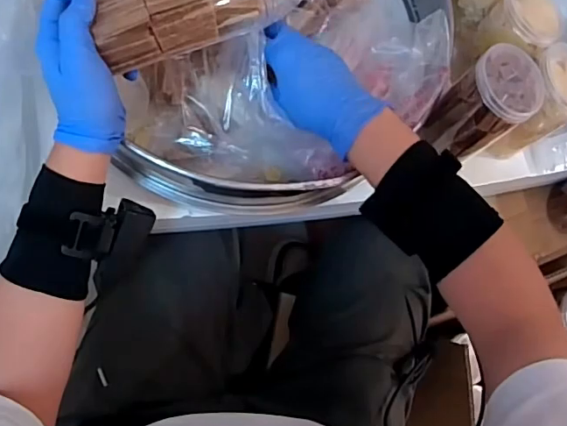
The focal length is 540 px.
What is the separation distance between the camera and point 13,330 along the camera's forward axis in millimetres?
362

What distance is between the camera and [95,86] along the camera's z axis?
35.7 cm

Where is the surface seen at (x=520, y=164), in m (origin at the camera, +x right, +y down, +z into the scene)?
(0.292, -0.046, 0.611)

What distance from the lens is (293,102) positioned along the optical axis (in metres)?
0.476

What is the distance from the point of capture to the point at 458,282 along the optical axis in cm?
41.8

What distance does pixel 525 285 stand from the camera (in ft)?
1.267

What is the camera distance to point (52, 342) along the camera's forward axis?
37.7 centimetres

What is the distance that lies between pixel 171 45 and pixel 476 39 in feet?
1.175

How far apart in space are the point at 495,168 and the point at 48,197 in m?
0.484

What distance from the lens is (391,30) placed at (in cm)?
59.0

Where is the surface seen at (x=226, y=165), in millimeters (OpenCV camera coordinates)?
(-53, -44, 496)

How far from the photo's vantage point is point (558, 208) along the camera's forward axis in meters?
0.713

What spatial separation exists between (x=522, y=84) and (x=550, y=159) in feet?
0.641

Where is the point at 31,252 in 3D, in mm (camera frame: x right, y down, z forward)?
(-189, 36, 379)

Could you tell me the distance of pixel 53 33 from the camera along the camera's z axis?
33.9cm
